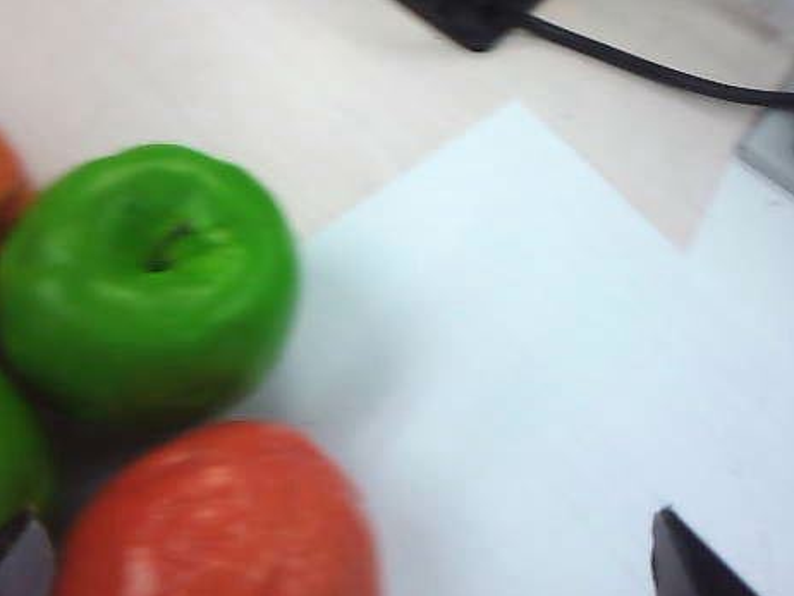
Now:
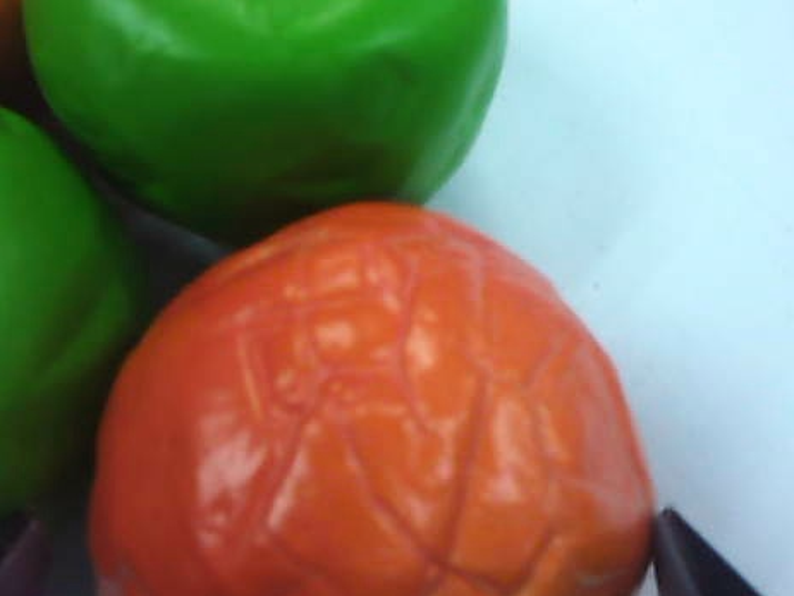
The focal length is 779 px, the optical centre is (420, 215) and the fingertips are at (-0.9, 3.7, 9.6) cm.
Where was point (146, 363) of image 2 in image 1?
[85, 530]
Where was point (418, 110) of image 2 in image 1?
[249, 347]
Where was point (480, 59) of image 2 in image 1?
[287, 311]
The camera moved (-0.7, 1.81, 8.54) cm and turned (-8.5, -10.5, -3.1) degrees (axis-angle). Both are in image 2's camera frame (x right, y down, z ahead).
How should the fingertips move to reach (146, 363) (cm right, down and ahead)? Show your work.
Match in image 1: (85, 530)
Lens distortion: small
Corrected for the turn = (85, 530) rotated by (8.5, 10.5, 3.1) degrees = (242, 375)
Shift in x = 242 - 146 = 96 px
Pixels from centre = 242 - 420 = -178 px
Depth = (focal length * move right - pixels from centre * move ahead) / shift = (779 * (-0.7) - (-178) * 8.54) / 96 = (-545.3 - (-1520.12)) / 96 = 974.82 / 96 = 10.2 cm
Right of the camera = (x - centre x) * depth / focal length = (146 - 420) * 10.2 / 779 = -3.6 cm
Down from the camera = (y - centre y) * depth / focal length = (363 - 215) * 10.2 / 779 = 1.9 cm
From the fingertips = (right, down, depth) - fingertips = (-3.6, 1.9, 10.2) - (-0.9, 3.7, 9.6) = (-2.7, -1.8, 0.6) cm
If I closed now, would that point be between the fingertips? maybe
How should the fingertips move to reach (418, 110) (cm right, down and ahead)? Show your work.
Match in image 1: (249, 347)
Lens distortion: small
Corrected for the turn = (249, 347) rotated by (8.5, 10.5, 3.1) degrees = (392, 223)
Shift in y = 223 - 110 = 113 px
Pixels from centre = 223 - 215 = 8 px
Depth = (focal length * move down - pixels from centre * move ahead) / shift = (779 * 1.81 - 8 * 8.54) / 113 = (1409.99 - 68.32) / 113 = 1341.67 / 113 = 11.9 cm
Right of the camera = (x - centre x) * depth / focal length = (418 - 420) * 11.9 / 779 = 0.0 cm
Down from the camera = (y - centre y) * depth / focal length = (110 - 215) * 11.9 / 779 = -1.6 cm
From the fingertips = (right, down, depth) - fingertips = (0.0, -1.6, 11.9) - (-0.9, 3.7, 9.6) = (0.9, -5.3, 2.3) cm
If I closed now, would that point be between the fingertips? no
